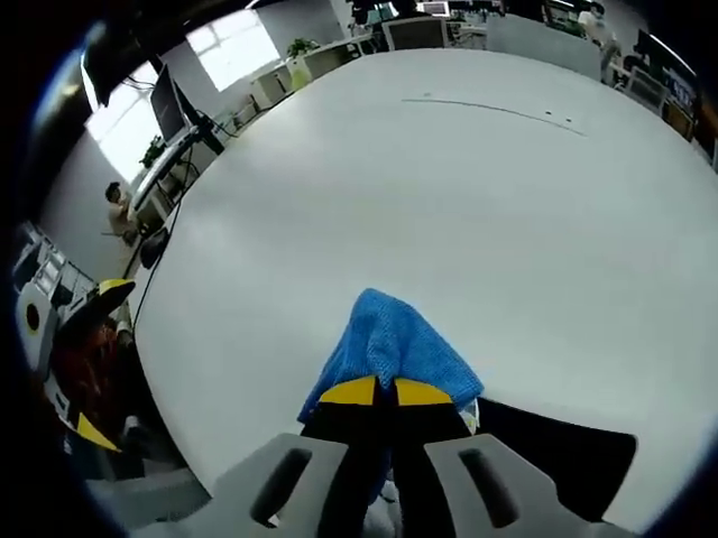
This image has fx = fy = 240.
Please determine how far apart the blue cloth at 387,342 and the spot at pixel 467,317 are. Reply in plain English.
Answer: The Euclidean distance from the blue cloth at 387,342 to the spot at pixel 467,317 measures 2.4 in.
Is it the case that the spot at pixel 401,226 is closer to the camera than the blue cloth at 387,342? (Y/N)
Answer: N
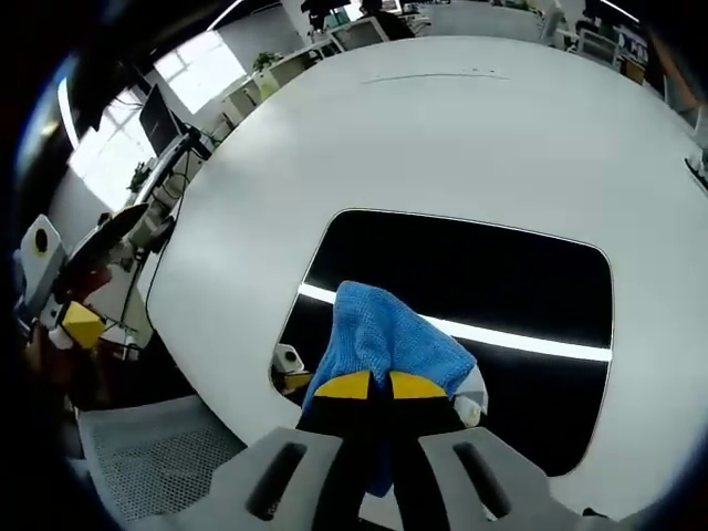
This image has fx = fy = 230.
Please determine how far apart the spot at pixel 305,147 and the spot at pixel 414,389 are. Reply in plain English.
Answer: The Euclidean distance from the spot at pixel 305,147 to the spot at pixel 414,389 measures 12.8 in.
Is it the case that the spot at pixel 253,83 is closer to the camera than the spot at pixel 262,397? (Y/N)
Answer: N
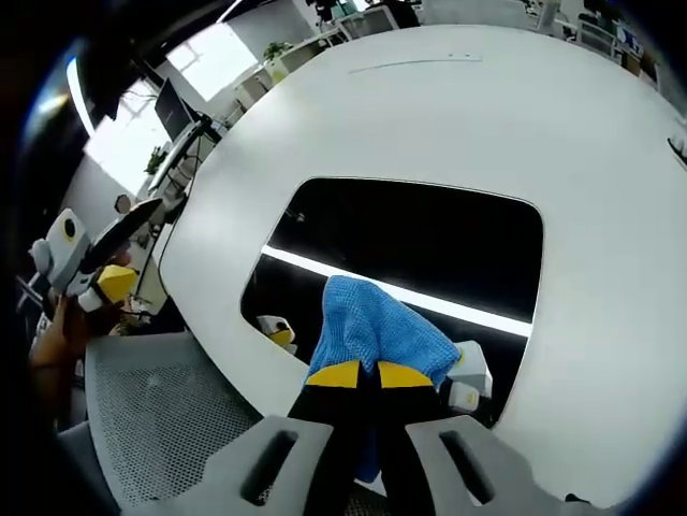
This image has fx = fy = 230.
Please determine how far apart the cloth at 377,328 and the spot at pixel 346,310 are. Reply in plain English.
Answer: The Euclidean distance from the cloth at 377,328 to the spot at pixel 346,310 measures 0.8 in.
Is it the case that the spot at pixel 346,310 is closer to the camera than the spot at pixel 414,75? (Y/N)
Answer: Y
